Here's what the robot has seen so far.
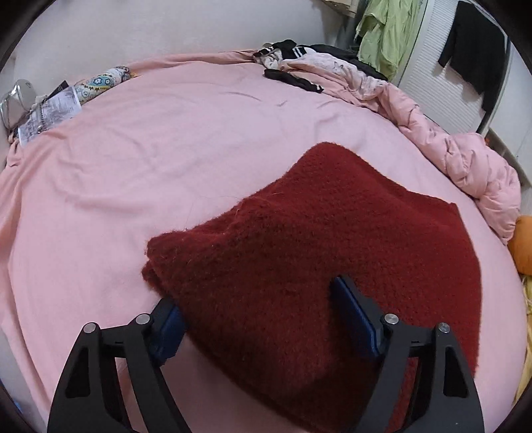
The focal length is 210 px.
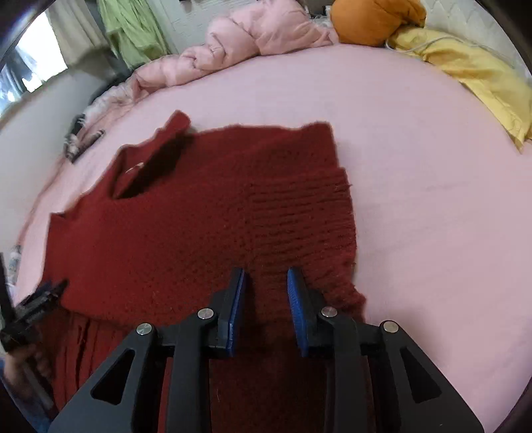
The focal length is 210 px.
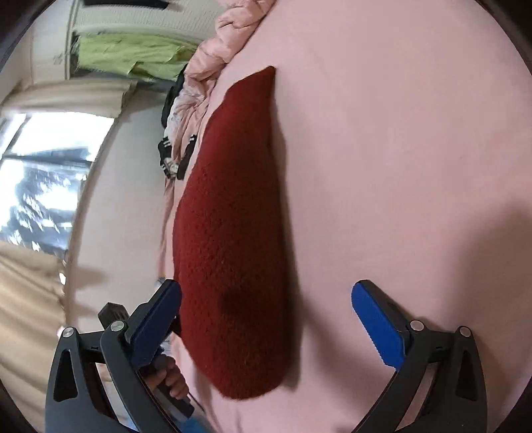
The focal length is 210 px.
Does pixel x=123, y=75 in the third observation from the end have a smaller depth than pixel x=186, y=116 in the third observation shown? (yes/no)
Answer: yes
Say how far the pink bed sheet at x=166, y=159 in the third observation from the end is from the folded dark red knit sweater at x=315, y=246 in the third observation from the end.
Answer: 197 millimetres
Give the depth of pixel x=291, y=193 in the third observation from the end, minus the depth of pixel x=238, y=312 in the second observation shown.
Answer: 66 millimetres
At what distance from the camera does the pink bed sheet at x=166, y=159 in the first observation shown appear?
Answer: 214 millimetres
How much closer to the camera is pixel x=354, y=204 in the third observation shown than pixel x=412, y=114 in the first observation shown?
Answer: 454 millimetres
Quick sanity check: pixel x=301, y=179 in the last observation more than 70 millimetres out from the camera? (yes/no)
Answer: yes
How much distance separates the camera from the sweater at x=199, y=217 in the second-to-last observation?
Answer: 141 millimetres
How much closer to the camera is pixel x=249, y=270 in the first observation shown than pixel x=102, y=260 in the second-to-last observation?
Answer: 59 millimetres
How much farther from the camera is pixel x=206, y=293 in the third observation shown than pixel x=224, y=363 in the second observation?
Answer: 32 millimetres
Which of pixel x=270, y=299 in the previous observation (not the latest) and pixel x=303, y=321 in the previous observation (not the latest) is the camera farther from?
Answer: pixel x=270, y=299 in the previous observation (not the latest)
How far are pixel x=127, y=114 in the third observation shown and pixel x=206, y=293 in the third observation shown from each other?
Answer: 1615 millimetres
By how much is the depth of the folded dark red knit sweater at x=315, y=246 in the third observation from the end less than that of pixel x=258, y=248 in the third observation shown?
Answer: 25 millimetres
